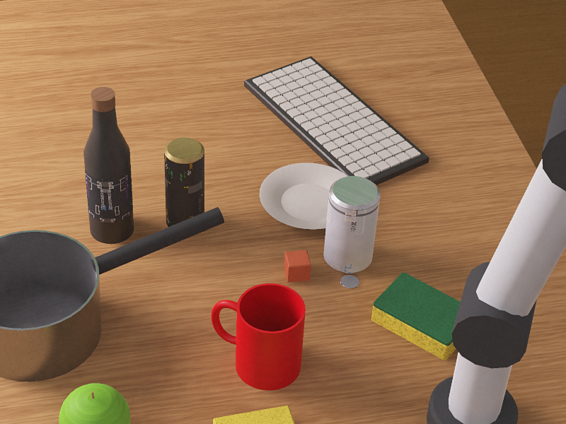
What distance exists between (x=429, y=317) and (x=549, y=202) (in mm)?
400

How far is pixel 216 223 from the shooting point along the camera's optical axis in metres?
1.55

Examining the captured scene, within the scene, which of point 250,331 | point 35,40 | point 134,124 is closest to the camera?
point 250,331

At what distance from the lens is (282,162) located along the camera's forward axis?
5.981 feet

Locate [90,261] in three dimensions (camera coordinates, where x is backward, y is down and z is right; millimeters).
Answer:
(-1535, 61, -239)

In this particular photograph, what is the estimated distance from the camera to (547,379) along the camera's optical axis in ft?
5.03

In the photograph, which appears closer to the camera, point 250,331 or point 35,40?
point 250,331

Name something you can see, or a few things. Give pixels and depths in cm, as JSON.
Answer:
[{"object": "bottle", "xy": [107, 173], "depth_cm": 159.5}, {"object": "coin", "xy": [349, 281], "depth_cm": 164.3}]

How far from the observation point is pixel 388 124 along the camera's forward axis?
1.88m

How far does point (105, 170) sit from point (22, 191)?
214 mm

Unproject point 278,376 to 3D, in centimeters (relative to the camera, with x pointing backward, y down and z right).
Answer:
(-148.7, 19.8, -0.6)

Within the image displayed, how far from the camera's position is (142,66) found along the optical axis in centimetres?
198.5

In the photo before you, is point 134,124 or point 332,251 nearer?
point 332,251

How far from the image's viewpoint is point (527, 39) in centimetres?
324.1

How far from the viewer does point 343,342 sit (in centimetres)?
156.5

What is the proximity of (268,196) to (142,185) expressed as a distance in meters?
0.18

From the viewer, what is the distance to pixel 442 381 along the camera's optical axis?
1.48 metres

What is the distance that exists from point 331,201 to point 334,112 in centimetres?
33.0
